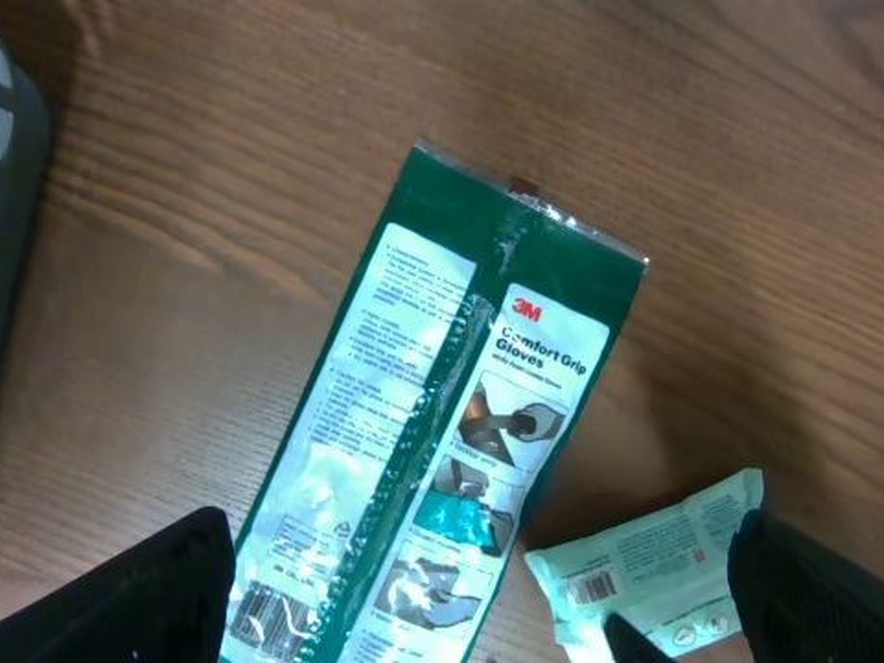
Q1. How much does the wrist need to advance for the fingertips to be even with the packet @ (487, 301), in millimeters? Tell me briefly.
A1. Looking down the gripper's axis, the fingertips are behind the packet @ (487, 301) by 212 millimeters.

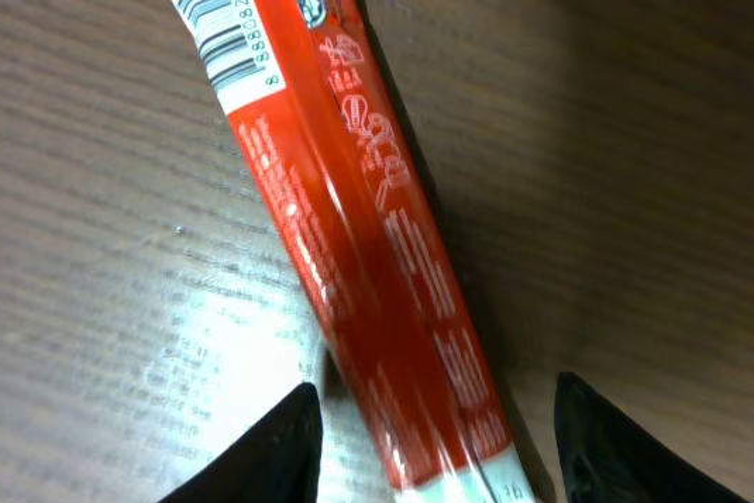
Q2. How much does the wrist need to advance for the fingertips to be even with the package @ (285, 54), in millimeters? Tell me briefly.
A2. Looking down the gripper's axis, the fingertips are behind the package @ (285, 54) by 15 millimeters.

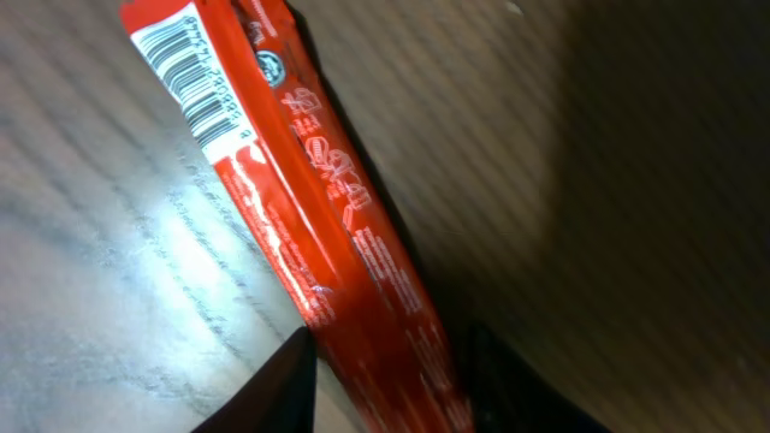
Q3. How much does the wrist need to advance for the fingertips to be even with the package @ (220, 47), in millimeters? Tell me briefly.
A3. Looking down the gripper's axis, the fingertips are behind the package @ (220, 47) by 14 millimeters.

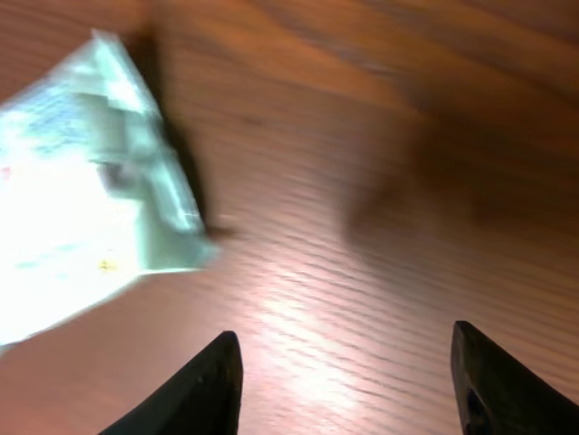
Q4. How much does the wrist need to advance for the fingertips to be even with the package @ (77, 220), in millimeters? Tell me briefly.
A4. Looking down the gripper's axis, the fingertips are behind the package @ (77, 220) by 43 millimeters.

